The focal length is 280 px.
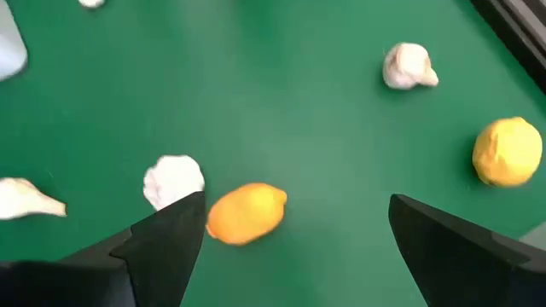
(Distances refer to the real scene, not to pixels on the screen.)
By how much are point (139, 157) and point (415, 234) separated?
0.291m

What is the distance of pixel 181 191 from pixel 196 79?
139mm

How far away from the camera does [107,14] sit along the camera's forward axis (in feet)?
1.152

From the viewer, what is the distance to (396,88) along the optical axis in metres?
0.301

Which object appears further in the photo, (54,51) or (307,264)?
(54,51)

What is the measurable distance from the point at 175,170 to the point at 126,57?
173 mm

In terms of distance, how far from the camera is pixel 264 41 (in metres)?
0.333

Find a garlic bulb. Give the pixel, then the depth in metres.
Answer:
(175, 181), 0.258 metres

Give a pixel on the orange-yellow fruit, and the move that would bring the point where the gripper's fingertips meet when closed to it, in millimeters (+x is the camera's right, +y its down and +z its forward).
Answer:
(246, 214), offset (-34, 34, 134)

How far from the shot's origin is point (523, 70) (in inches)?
12.29

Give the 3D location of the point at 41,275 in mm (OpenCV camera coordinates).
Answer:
(-32, 17, 38)

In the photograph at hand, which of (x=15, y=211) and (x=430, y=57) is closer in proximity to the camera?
(x=15, y=211)

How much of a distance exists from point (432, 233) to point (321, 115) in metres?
0.238

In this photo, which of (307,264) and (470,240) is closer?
(470,240)

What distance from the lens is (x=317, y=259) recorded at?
10.80 inches

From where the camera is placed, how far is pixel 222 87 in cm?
32.1

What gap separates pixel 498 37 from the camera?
0.322 meters

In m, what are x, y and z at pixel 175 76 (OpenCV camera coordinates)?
(-0.116, -0.093, 0.327)

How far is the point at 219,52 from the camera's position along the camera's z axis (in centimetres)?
33.2
